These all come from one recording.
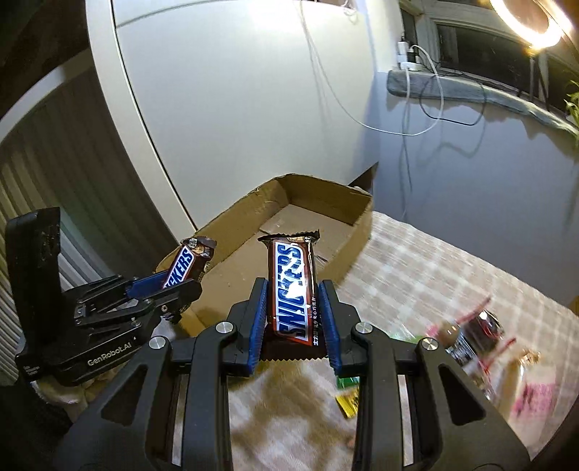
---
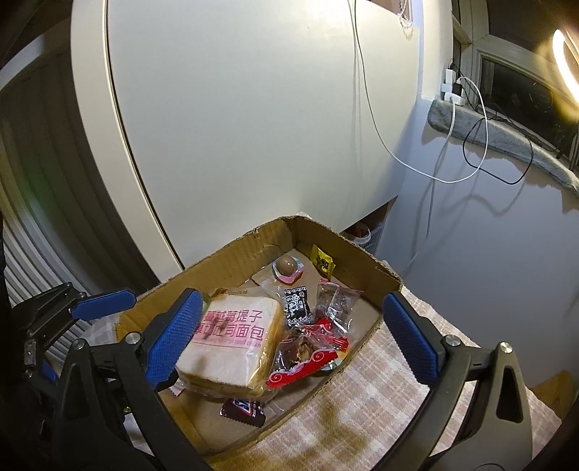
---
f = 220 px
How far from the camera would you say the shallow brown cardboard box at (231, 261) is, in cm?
25.8 cm
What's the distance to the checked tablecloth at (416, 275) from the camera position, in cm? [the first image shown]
24.6 cm
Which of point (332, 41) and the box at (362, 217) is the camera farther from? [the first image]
Point (332, 41)
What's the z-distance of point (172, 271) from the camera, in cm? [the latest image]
29.4 cm
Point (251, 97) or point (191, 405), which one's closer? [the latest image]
Point (191, 405)
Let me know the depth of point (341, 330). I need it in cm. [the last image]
19.8 cm
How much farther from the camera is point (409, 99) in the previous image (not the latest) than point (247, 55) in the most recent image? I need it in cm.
30.2 cm
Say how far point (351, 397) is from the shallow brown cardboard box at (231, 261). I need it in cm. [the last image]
20.3 cm
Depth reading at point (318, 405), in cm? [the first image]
16.1 cm
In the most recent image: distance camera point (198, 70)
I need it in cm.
18.7 cm
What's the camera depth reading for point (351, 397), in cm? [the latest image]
16.9 cm
